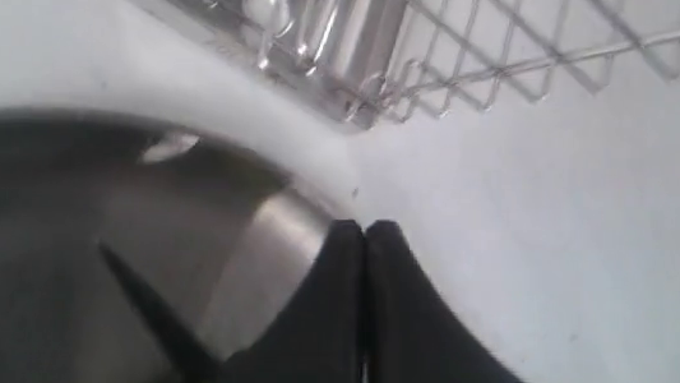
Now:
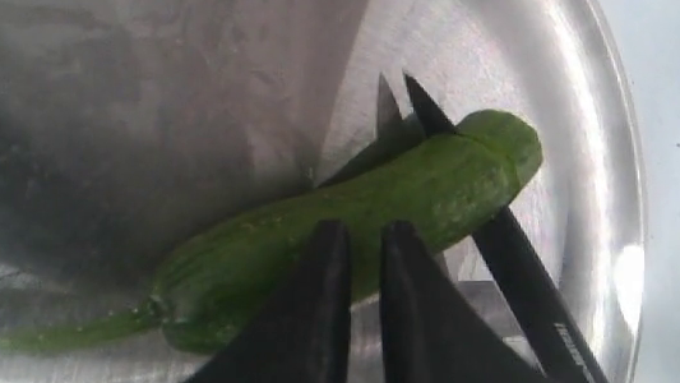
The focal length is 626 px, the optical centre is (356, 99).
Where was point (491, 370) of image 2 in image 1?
on the gripper
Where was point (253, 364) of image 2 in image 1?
on the gripper
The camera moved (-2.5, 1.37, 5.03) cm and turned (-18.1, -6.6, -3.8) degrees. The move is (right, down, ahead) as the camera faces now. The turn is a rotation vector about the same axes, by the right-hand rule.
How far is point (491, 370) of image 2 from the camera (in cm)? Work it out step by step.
Same point in image 1: it moves with the camera, so can't triangulate
Estimated depth: about 7.1 cm
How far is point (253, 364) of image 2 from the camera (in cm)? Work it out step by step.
Same point in image 1: it moves with the camera, so can't triangulate
Estimated depth: about 7.2 cm
